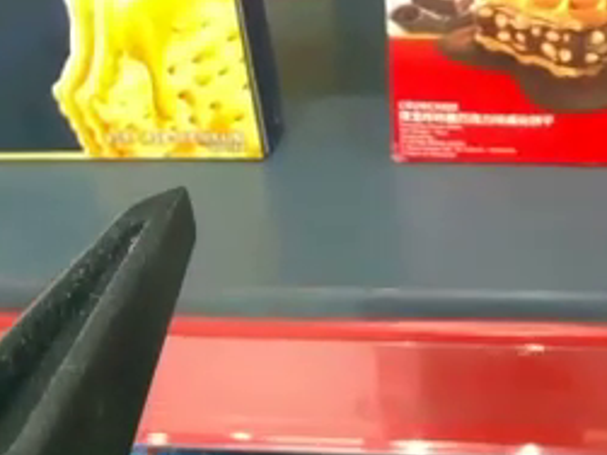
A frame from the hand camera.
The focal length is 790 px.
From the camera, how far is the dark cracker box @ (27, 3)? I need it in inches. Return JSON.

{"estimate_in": 11.4}

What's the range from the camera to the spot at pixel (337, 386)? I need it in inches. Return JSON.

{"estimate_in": 9.3}

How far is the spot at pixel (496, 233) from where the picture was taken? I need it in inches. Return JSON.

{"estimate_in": 10.0}

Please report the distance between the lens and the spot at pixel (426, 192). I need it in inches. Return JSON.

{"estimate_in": 11.0}

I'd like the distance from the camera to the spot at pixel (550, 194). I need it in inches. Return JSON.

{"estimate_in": 10.6}

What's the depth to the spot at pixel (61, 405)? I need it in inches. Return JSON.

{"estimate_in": 3.4}

